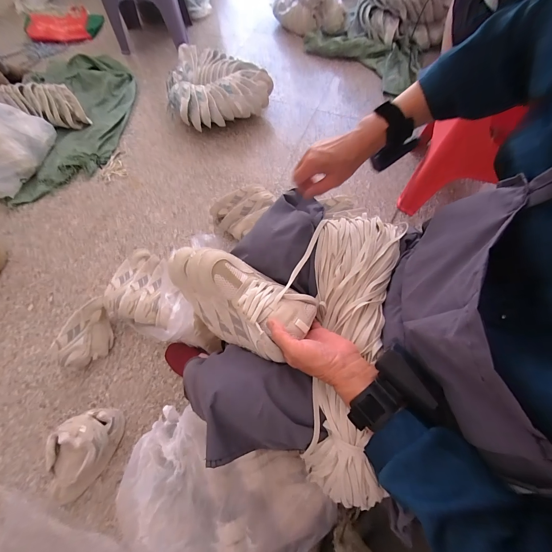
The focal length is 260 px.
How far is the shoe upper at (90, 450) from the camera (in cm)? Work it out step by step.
Edges: (122, 412), (49, 493)
Physical span ≈ 26.6 cm
Apparent span = √((122 - 49)² + (493 - 412)²) = 109 px
Depth = focal length × physical span / apparent span = 260 × 26.6 / 109 = 63.4 cm
